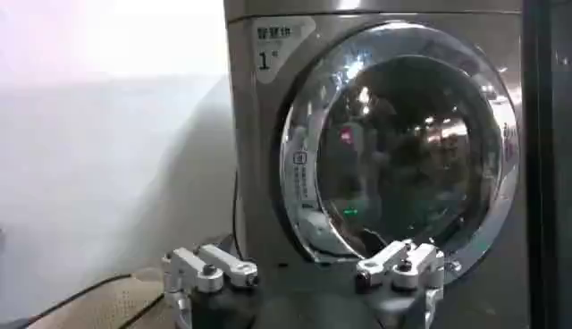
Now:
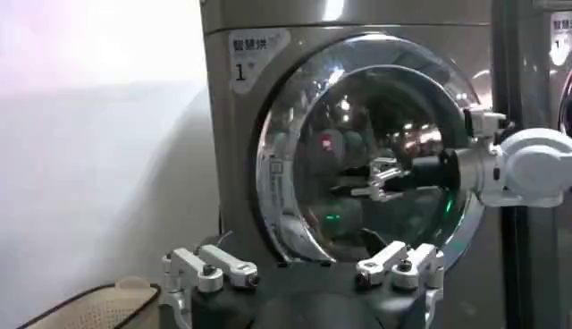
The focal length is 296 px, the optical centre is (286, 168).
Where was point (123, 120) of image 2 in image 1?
[139, 113]
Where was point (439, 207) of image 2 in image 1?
[462, 203]
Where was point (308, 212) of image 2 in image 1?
[331, 206]
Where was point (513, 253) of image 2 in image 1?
[540, 252]
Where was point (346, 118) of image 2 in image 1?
[366, 110]
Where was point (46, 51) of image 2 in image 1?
[64, 43]
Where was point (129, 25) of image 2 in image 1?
[145, 18]
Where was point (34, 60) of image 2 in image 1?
[52, 52]
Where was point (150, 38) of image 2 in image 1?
[166, 31]
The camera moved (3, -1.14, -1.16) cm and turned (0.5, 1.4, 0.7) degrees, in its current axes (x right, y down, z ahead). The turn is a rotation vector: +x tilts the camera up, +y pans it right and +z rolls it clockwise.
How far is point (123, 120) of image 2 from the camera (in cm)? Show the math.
Same point in image 1: (139, 113)
Lens distortion: small
With the camera's turn undone = (139, 113) rotated by (-0.5, -1.4, -0.7) degrees = (129, 117)
Disparity in x = 129 - 123 = 6 px, too small to triangulate
Depth by eye ≈ 114.1 cm
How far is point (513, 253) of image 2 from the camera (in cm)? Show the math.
Same point in image 1: (540, 252)
Lens distortion: small
With the camera's turn undone = (540, 252) rotated by (-0.5, -1.4, -0.7) degrees = (529, 250)
Disparity in x = 529 - 513 = 16 px
Pixels from centre = 529 - 286 = 243 px
Depth = (focal length * move right - pixels from centre * move ahead) / disparity = (296 * 3 - 243 * (-1.16)) / 16 = (888 - (-281.88)) / 16 = 1169.88 / 16 = 73.1 cm
